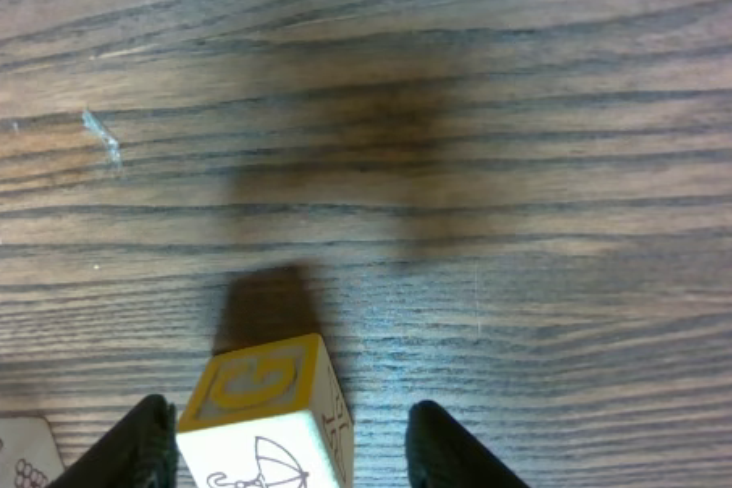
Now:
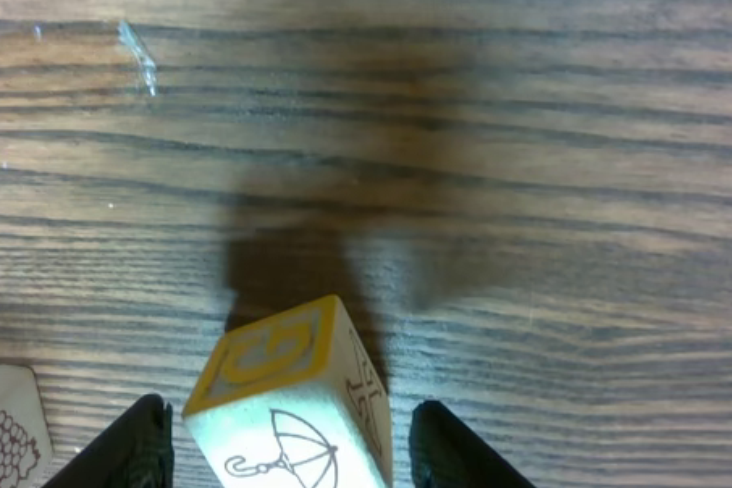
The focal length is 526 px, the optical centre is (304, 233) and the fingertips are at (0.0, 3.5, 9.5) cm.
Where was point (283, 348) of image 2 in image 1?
[269, 379]
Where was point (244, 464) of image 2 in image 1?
[225, 480]
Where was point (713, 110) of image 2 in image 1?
[603, 126]
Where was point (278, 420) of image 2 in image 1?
[260, 446]
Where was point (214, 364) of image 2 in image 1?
[203, 387]
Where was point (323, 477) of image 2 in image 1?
out of view
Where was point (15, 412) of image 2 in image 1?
[33, 459]
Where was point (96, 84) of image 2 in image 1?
[69, 165]
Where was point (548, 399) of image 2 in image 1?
[508, 397]
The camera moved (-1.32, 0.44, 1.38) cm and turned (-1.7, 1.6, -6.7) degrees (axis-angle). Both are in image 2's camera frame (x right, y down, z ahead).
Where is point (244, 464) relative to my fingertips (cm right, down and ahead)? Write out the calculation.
Match in image 1: (225, 480)
Lens distortion: small
Without the rotation = (225, 480) rotated by (1.7, -1.6, 6.7) degrees = (184, 451)
Shift in x = 184 - 244 = -60 px
Pixels from centre = 184 - 304 = -120 px
Depth = (focal length * move right - pixels from centre * move ahead) / shift = (526 * (-1.32) - (-120) * 1.38) / (-60) = (-694.32 - (-165.6)) / (-60) = -528.72 / (-60) = 8.8 cm
Right of the camera = (x - centre x) * depth / focal length = (244 - 304) * 8.8 / 526 = -1.0 cm
Down from the camera = (y - centre y) * depth / focal length = (464 - 233) * 8.8 / 526 = 3.9 cm
Offset = (right, down, depth) - fingertips = (-1.0, 3.9, 8.8) - (0.0, 3.5, 9.5) = (-1.0, 0.4, -0.7) cm
Is that point where the fingertips would close? yes
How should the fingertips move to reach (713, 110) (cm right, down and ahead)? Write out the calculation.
Match in image 1: (603, 126)
Lens distortion: small
Without the rotation = (603, 126) rotated by (1.7, -1.6, 6.7) degrees = (597, 146)
Shift in x = 597 - 713 = -116 px
Pixels from centre = 597 - 304 = 293 px
Depth = (focal length * move right - pixels from centre * move ahead) / shift = (526 * (-1.32) - 293 * 1.38) / (-116) = (-694.32 - 404.34) / (-116) = -1098.66 / (-116) = 9.5 cm
Right of the camera = (x - centre x) * depth / focal length = (713 - 304) * 9.5 / 526 = 7.4 cm
Down from the camera = (y - centre y) * depth / focal length = (110 - 233) * 9.5 / 526 = -2.2 cm
Offset = (right, down, depth) - fingertips = (7.4, -2.2, 9.5) - (0.0, 3.5, 9.5) = (7.4, -5.7, 0.0) cm
Is that point where the fingertips would close? no
